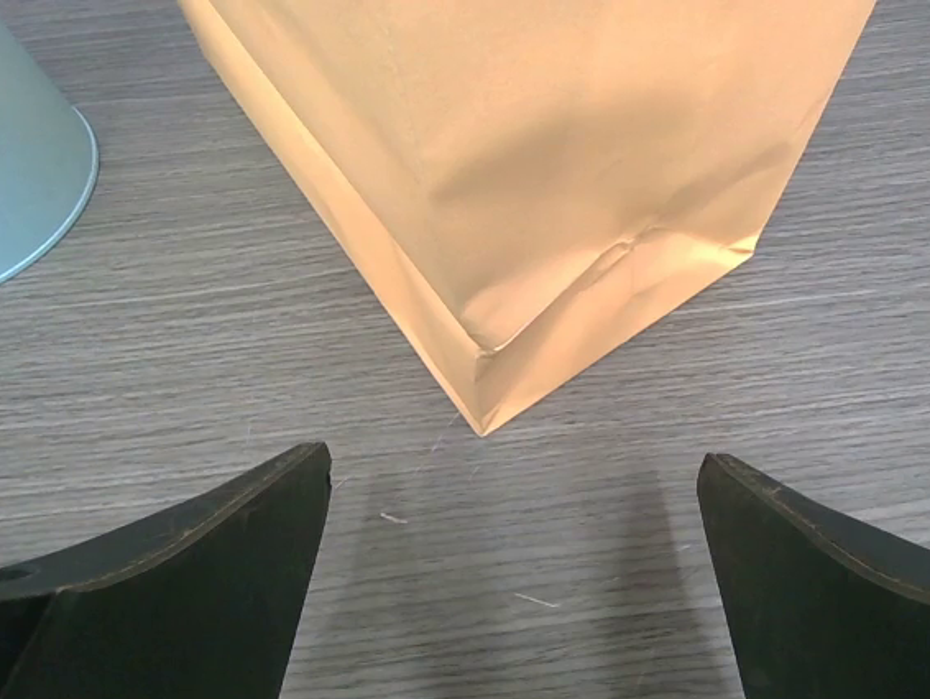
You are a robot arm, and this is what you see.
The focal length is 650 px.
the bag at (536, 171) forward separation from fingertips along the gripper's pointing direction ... 2.0cm
